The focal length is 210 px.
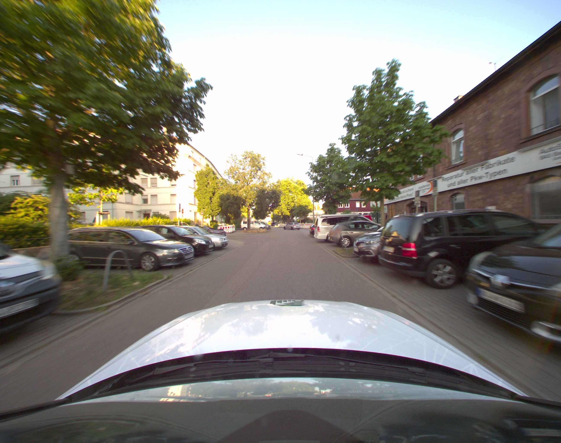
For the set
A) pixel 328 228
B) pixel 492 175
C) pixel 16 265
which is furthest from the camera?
pixel 328 228

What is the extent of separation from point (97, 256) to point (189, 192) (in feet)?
108

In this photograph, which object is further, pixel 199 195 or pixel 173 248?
pixel 199 195

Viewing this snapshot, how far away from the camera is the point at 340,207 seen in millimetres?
46562

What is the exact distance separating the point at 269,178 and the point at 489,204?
29554 mm

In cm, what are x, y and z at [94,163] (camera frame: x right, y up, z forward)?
(-636, 187, 704)

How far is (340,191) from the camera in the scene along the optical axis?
21.6m

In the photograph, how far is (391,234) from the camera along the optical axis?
5.16 m

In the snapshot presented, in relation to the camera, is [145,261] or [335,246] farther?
[335,246]

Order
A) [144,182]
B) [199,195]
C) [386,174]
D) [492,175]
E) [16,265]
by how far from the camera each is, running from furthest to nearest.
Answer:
[144,182] → [199,195] → [492,175] → [386,174] → [16,265]

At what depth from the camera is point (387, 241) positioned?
5.28 metres

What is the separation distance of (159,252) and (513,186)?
14742 millimetres

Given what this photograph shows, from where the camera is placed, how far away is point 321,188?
844 inches

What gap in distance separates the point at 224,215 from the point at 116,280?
43612 mm

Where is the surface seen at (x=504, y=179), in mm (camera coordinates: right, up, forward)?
(10203, 1884, 9748)

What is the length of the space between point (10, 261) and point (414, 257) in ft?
23.5

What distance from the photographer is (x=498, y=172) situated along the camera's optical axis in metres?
9.75

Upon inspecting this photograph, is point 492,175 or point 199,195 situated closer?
point 492,175

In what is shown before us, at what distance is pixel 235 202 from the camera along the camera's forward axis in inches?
1220

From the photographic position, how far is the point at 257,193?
31664 millimetres

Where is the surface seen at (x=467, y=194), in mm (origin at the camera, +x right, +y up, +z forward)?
(10323, 1445, 11824)

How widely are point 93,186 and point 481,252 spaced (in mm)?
11054

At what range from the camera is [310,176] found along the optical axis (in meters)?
21.7
